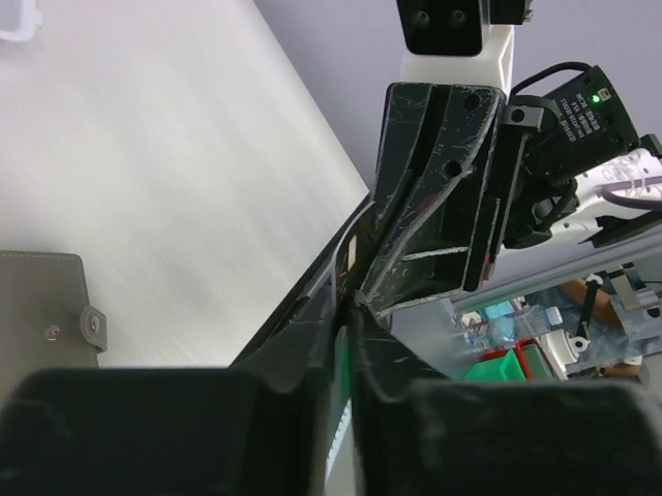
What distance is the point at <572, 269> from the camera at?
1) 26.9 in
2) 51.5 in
1)
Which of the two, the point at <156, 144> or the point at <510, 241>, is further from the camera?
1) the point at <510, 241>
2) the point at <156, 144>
2)
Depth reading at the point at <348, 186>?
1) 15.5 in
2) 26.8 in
2)
